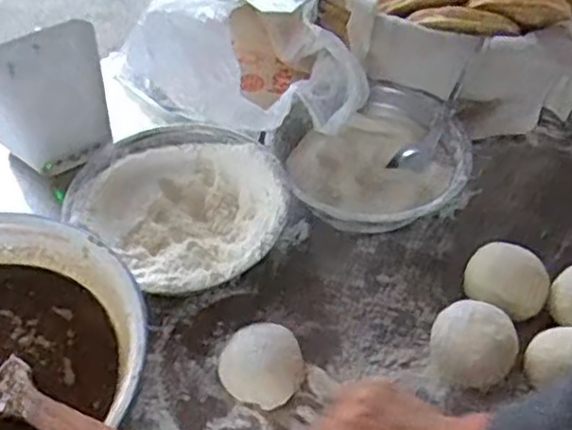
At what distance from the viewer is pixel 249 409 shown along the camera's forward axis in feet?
1.770

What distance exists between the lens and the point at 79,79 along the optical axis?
2.106 ft

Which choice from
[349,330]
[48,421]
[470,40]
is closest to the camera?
[48,421]

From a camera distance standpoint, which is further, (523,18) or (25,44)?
(523,18)

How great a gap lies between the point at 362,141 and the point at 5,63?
33.8cm

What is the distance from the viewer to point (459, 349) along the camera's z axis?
540 millimetres

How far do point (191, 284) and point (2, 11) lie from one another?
1.997 metres

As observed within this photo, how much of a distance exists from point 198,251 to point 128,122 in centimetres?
26.3

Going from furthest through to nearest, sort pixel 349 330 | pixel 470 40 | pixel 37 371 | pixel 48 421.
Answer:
pixel 470 40 > pixel 349 330 > pixel 37 371 > pixel 48 421

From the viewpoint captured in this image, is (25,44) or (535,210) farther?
(535,210)

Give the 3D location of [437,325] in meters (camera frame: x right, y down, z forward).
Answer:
(0.123, 0.090, 0.562)

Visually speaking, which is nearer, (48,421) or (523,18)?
(48,421)

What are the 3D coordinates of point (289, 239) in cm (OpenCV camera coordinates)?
(0.4, 2.3, 64.9)

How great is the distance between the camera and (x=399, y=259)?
634mm

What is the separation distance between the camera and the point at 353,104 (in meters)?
0.667

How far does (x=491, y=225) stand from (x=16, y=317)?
429 mm

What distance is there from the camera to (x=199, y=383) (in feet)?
1.829

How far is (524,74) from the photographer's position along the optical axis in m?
0.687

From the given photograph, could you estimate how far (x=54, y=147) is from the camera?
674 mm

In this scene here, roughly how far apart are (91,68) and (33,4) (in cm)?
172.1

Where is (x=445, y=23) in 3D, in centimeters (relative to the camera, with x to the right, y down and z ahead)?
(15.1, -18.1, 65.4)

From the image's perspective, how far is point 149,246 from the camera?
61.0cm
